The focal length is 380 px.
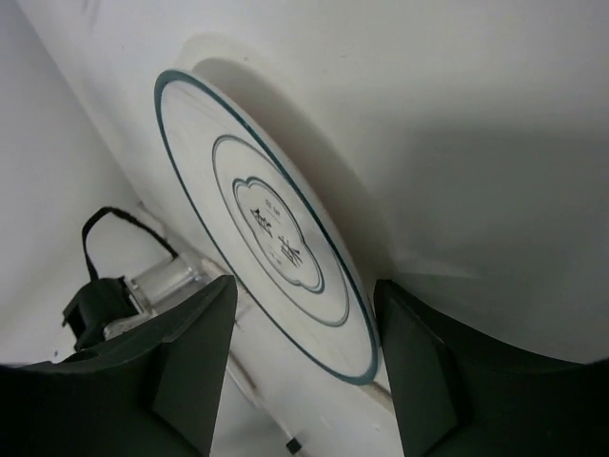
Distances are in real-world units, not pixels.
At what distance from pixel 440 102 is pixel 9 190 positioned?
2.785ft

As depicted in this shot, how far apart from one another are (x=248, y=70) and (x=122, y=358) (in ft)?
0.35

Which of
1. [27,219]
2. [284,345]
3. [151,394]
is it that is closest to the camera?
[151,394]

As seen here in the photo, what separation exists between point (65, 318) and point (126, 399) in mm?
509

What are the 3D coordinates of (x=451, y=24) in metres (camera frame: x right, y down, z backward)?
(0.026, -0.039, -0.069)

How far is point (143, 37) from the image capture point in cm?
19.7

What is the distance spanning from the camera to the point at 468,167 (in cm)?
8.3

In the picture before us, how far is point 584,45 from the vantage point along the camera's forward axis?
56 millimetres

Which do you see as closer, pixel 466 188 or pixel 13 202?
pixel 466 188

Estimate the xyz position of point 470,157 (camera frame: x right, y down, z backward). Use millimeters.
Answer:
(35, -16, -81)

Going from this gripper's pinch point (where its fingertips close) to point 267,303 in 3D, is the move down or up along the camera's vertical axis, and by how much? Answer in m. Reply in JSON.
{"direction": "down", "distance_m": 0.031}

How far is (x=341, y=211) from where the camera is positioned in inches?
5.51

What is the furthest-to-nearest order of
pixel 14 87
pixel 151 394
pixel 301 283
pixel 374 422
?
pixel 14 87, pixel 374 422, pixel 301 283, pixel 151 394

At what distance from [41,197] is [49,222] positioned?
0.05 meters

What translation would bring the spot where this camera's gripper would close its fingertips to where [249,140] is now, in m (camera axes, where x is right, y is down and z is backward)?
(-0.022, -0.059, -0.002)

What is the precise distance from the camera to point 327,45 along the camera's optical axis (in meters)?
0.10

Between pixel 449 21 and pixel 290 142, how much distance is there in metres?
0.08

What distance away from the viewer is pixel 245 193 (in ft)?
0.64

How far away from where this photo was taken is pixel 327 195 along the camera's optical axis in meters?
0.14

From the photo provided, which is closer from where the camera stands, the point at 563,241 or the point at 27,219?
the point at 563,241

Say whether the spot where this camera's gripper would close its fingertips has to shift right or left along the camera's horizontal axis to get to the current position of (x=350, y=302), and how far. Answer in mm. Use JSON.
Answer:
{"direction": "right", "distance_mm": 20}

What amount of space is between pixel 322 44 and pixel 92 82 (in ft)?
1.22

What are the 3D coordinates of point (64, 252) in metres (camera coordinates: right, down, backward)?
(-0.504, 0.040, -0.756)

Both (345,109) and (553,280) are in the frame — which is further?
(345,109)

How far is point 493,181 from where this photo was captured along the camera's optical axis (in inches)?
3.16

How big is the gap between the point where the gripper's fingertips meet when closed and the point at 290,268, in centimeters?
5.5

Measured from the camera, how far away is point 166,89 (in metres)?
0.18
